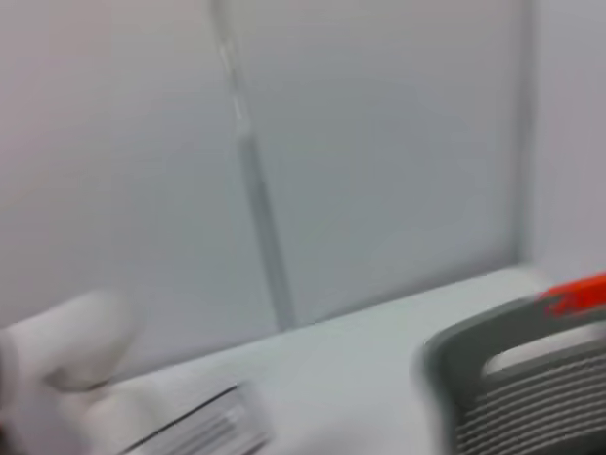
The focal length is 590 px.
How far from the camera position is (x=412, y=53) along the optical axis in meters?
0.650

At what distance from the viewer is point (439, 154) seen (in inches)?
28.22

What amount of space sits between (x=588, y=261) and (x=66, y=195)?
0.586 meters

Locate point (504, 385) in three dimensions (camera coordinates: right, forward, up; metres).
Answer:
(0.165, 0.485, -0.128)

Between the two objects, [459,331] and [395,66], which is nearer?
[459,331]

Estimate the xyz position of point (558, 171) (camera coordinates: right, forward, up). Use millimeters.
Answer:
(297, 695, 65)

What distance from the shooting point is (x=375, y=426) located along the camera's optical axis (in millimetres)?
618

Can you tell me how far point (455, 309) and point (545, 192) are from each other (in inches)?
7.12

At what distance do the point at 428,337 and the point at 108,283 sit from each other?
38.4 centimetres

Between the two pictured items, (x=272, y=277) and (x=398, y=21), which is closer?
(x=398, y=21)

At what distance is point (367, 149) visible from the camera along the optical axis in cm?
69.0

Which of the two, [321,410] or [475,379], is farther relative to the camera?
[321,410]

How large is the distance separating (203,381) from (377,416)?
0.225m

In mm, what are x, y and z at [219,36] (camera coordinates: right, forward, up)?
(-83, 593, 189)

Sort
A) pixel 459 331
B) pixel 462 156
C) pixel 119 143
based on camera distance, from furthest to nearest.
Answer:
pixel 462 156 → pixel 119 143 → pixel 459 331

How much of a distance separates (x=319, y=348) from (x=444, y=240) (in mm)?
218

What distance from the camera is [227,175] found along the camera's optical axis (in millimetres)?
664

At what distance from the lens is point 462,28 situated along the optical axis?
0.649 metres

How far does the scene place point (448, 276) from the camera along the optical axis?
2.648ft

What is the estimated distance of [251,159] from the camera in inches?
26.03

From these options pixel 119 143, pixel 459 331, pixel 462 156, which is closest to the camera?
pixel 459 331

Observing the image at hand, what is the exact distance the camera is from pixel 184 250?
0.694 meters

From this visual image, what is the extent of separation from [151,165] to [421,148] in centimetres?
31.2
